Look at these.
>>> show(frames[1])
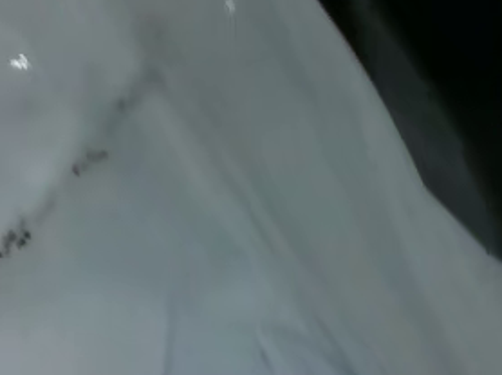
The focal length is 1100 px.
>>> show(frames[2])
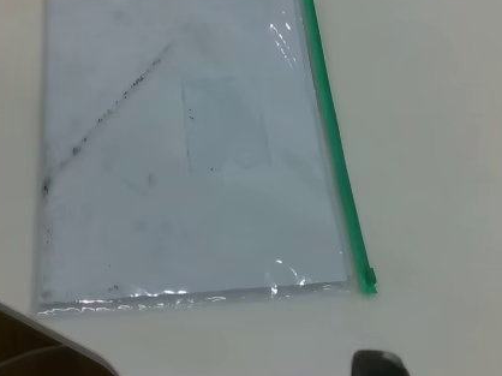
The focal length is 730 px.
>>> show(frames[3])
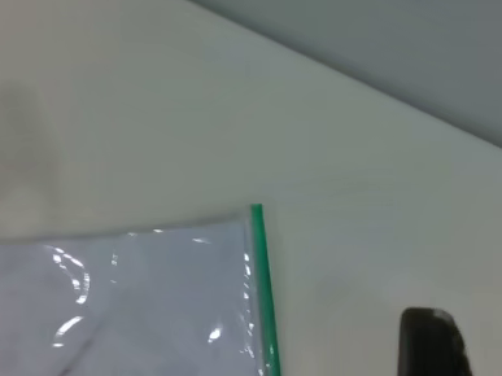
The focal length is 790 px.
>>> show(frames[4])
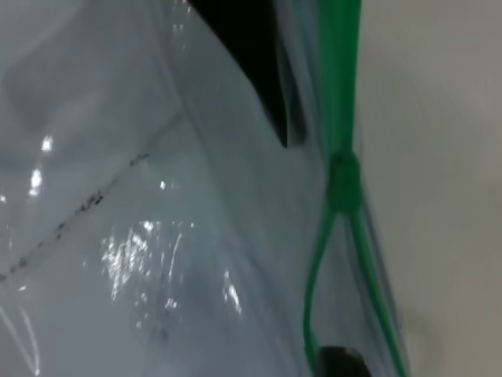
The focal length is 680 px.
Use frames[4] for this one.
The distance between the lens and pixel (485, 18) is 0.35m.
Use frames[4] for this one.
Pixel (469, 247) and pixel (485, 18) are 0.11m apart.
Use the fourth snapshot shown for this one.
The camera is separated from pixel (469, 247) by 0.32m.
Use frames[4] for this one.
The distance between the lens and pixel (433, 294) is 0.31m.
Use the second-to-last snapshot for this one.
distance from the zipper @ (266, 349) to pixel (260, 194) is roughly 0.13m
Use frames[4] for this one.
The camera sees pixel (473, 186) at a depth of 0.33m.
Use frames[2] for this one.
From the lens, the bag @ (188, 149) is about 0.57m away.
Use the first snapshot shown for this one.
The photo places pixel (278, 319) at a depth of 0.29m.
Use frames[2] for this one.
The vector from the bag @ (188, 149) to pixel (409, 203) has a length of 0.17m.
